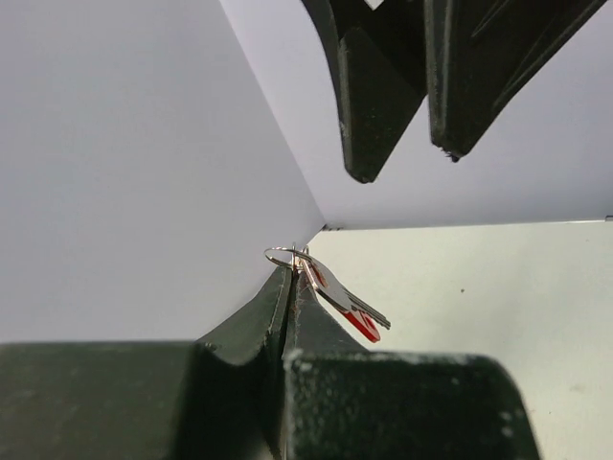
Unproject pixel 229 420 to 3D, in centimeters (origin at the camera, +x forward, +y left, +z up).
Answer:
(5.1, 1.0, -2.5)

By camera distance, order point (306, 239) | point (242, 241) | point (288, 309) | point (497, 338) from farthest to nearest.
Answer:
point (306, 239), point (242, 241), point (497, 338), point (288, 309)

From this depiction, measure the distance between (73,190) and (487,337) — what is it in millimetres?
690

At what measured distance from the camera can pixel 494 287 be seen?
58.6 cm

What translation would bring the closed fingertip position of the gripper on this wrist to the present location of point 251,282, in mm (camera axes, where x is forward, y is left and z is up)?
(750, 121, -97)

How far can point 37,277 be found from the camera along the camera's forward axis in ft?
1.96

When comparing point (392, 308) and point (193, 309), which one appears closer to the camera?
point (392, 308)

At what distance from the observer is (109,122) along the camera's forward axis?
2.225 ft

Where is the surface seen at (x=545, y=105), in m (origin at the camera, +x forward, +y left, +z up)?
(0.613, -0.396, 0.211)

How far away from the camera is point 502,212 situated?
0.77 metres

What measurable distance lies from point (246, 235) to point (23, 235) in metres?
0.43

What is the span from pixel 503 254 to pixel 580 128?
234 millimetres

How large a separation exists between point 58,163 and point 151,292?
10.99 inches

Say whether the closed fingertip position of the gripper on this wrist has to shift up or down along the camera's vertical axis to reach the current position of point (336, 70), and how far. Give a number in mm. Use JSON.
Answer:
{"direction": "up", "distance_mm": 84}

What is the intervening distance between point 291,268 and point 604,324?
1.627ft

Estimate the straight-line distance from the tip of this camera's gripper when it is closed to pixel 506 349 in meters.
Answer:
0.45

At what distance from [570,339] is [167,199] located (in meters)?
0.70

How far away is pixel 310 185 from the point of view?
1.05 meters

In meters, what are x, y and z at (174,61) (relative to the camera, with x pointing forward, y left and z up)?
(0.770, 0.267, 0.355)

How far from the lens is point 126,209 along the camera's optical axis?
0.70m

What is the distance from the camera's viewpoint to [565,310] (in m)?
0.49

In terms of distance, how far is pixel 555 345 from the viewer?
0.46 metres

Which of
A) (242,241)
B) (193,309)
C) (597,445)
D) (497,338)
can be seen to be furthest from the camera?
(242,241)

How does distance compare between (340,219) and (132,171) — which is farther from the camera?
(340,219)

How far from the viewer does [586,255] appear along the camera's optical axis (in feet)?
1.83

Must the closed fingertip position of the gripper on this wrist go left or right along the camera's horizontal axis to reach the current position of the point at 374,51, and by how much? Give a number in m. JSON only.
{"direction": "right", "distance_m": 0.033}

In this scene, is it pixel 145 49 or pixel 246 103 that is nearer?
pixel 145 49
